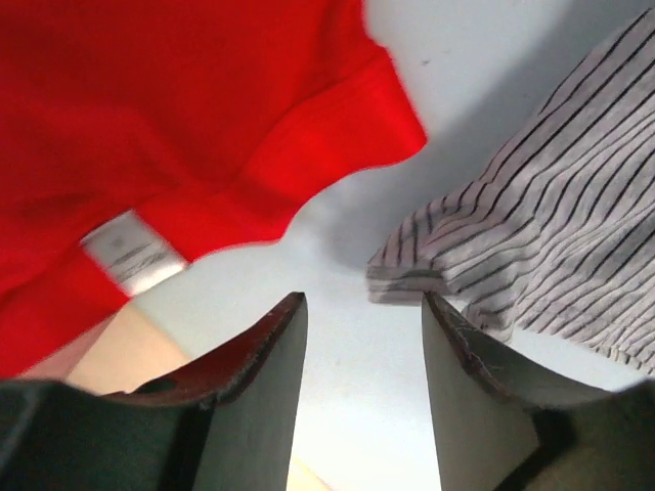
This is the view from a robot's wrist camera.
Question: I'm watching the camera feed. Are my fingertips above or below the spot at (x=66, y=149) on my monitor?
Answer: Below

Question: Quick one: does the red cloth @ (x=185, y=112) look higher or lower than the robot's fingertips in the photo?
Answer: Higher

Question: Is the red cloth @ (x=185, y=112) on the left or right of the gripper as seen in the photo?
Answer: Left

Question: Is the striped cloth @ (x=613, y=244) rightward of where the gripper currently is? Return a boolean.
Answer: True

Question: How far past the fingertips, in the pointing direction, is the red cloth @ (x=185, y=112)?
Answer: 33 millimeters

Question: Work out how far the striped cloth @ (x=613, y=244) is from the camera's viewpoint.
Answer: 168 millimeters

